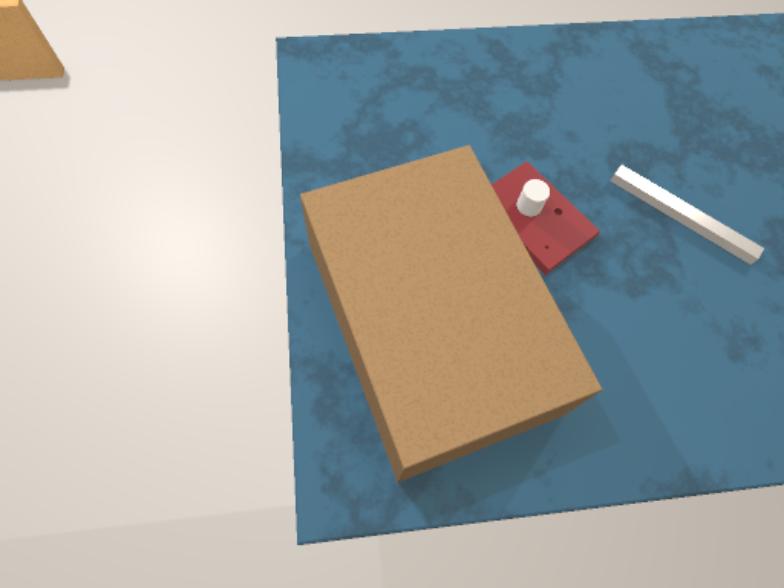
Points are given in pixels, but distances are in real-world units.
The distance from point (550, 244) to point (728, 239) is 175 mm.
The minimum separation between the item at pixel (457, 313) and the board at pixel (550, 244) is 17 mm.
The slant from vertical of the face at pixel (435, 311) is 90 degrees.
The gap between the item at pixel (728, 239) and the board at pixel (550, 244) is 61 mm.
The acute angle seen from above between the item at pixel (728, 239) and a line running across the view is 38 degrees.
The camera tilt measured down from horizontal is 65 degrees.
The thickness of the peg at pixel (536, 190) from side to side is 25 mm.
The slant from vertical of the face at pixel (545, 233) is 90 degrees.
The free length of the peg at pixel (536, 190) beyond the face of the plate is 26 mm.
